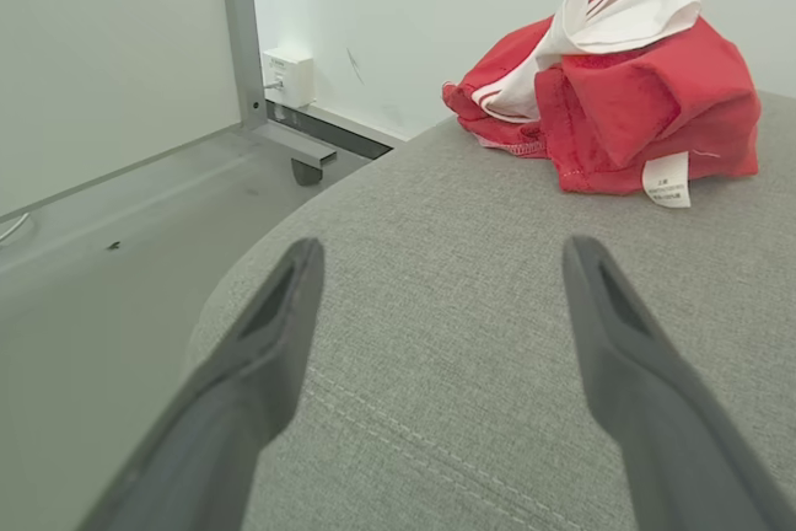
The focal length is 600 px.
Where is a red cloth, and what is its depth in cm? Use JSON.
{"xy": [640, 105], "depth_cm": 29.0}
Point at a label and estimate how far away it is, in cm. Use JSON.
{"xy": [662, 169], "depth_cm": 32.4}
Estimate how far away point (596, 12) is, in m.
0.36
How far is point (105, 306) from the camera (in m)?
0.75
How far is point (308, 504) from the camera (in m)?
0.23
